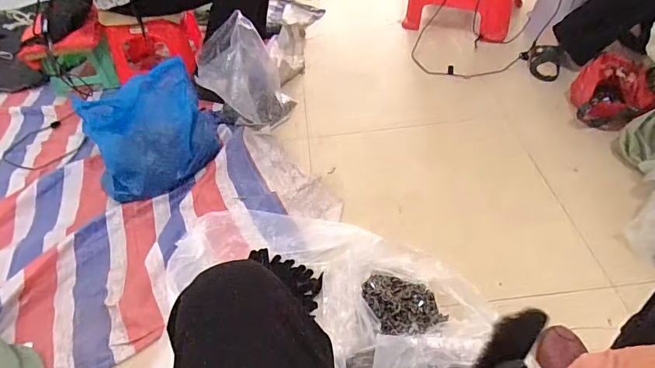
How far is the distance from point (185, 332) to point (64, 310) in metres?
0.757

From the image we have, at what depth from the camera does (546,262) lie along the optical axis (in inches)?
40.25

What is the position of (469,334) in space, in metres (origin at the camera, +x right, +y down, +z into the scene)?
(0.253, 0.267, 0.774)

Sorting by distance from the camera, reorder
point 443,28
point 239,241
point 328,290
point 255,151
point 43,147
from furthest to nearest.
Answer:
point 443,28 → point 43,147 → point 255,151 → point 239,241 → point 328,290

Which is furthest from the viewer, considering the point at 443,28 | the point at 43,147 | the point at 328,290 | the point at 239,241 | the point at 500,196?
the point at 443,28

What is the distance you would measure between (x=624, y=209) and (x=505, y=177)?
0.278 metres

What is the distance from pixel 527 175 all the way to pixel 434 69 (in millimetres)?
665

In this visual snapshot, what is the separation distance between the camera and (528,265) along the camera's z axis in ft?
3.404

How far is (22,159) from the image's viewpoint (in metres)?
1.390

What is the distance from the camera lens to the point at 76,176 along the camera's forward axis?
4.135 ft

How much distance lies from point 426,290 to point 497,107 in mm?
645

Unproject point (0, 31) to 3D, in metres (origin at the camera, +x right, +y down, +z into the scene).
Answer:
(-1.412, -0.658, 1.881)

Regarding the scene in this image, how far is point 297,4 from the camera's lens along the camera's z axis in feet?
6.767

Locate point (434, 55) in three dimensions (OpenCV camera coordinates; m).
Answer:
(0.423, -0.509, 1.727)

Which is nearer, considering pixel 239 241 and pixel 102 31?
pixel 239 241

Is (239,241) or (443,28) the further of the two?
(443,28)

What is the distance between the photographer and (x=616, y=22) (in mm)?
1398

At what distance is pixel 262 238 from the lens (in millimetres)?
1068

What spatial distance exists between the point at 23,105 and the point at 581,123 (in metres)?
1.940

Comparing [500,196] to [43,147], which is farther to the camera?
[43,147]

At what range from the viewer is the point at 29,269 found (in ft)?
3.313

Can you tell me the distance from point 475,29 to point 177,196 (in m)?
1.284

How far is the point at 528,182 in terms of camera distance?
1146mm
